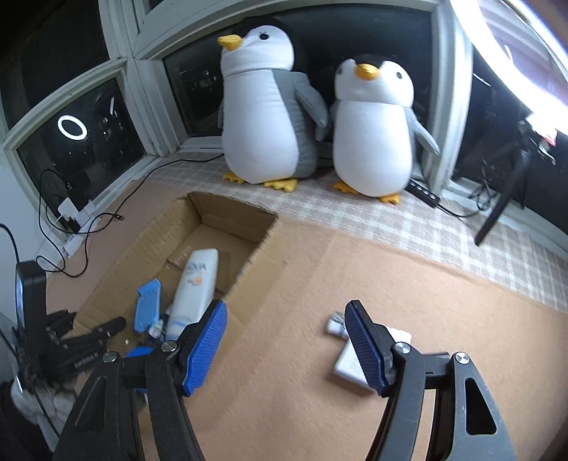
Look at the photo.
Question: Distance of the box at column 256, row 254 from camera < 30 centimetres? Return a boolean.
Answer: true

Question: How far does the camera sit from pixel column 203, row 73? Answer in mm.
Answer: That's 381 millimetres.

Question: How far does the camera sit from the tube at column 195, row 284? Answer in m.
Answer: Somewhere near 0.214 metres.

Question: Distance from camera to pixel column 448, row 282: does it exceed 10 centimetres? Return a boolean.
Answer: true

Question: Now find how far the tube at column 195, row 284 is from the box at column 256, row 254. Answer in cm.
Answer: Around 8.1 centimetres.

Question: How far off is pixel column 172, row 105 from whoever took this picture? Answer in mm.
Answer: About 481 millimetres.

